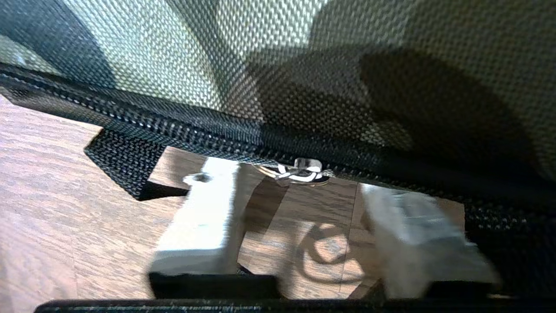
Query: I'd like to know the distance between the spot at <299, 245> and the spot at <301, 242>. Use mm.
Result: around 4 mm
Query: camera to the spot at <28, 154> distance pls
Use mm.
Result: around 327 mm
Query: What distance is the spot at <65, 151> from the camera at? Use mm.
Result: around 309 mm
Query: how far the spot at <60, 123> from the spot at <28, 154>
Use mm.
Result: around 72 mm
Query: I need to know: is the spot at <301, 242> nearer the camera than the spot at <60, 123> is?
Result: yep
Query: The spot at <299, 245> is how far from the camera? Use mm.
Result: around 260 mm
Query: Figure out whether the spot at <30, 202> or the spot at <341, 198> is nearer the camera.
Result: the spot at <341, 198>
